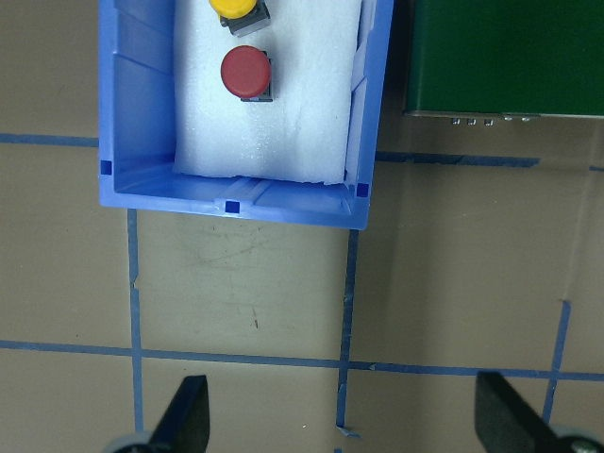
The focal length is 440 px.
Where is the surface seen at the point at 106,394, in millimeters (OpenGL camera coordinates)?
(-235, -198, -518)

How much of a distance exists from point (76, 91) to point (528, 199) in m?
0.48

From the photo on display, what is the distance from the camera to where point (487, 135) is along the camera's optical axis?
1.454 ft

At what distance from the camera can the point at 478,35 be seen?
0.36 m

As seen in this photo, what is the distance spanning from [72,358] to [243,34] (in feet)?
1.33

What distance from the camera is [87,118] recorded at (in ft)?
1.48

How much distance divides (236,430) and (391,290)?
25.2 cm

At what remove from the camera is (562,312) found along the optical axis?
482 millimetres

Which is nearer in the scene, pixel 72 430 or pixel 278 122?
pixel 278 122

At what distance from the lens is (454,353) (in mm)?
495

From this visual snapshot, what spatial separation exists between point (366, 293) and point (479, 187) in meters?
0.16

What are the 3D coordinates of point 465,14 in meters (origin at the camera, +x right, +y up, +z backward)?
(0.131, 0.173, -0.354)

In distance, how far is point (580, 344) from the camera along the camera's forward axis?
0.49 metres

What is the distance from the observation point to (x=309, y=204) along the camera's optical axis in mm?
351

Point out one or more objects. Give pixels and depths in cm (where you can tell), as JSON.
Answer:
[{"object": "yellow button", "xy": [232, 8]}, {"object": "red button", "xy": [246, 72], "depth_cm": 33.2}]

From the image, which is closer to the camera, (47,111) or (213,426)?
(47,111)

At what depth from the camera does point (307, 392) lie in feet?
1.67
